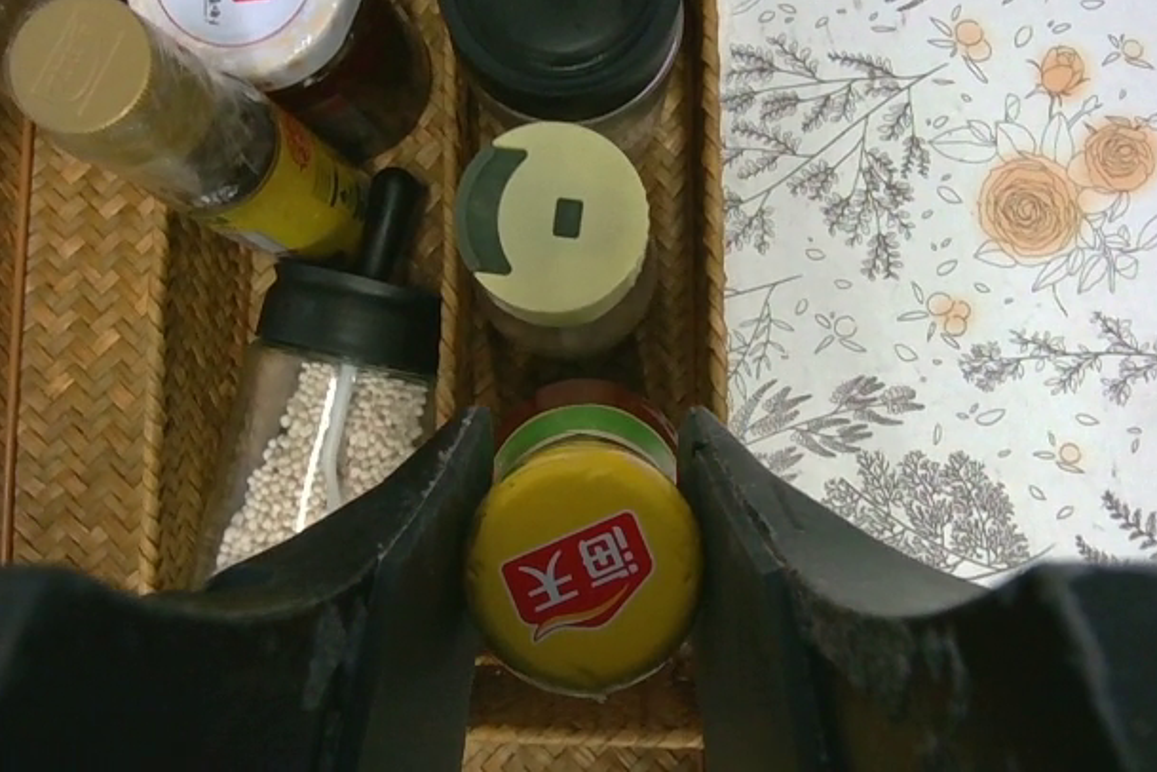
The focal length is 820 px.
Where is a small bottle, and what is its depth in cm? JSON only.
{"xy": [152, 116], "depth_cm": 16.0}
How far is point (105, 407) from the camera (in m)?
0.300
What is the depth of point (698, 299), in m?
0.271
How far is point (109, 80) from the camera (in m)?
0.154
